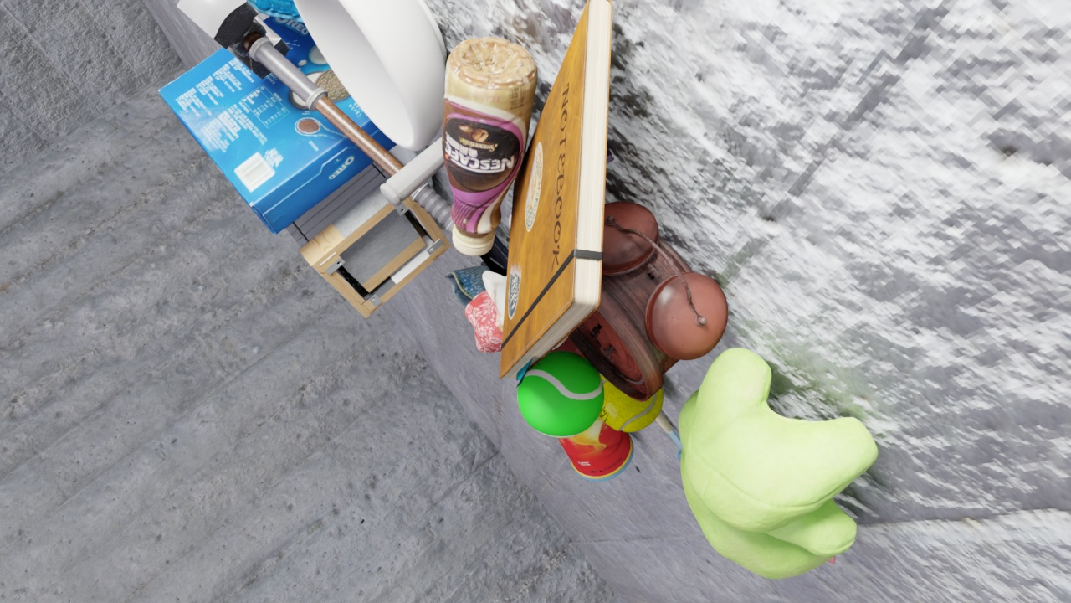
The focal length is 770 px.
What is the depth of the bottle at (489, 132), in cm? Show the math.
Opposite edges: (493, 37), (481, 256)
True size ≈ 15.6 cm
Size in pixels = sqrt((493 - 481)^2 + (256 - 37)^2) = 219 px
Depth = focal length * true size / size in pixels = 770 * 15.6 / 219 = 54.8 cm
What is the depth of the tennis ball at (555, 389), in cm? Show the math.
Opposite edges: (517, 393), (603, 393)
True size ≈ 6.5 cm
Size in pixels = 603 - 517 = 86 px
Depth = focal length * true size / size in pixels = 770 * 6.5 / 86 = 58.2 cm
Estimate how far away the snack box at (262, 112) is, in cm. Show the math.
Opposite edges: (219, 49), (330, 195)
True size ≈ 20.0 cm
Size in pixels = sqrt((330 - 219)^2 + (195 - 49)^2) = 183 px
Depth = focal length * true size / size in pixels = 770 * 20.0 / 183 = 84.2 cm
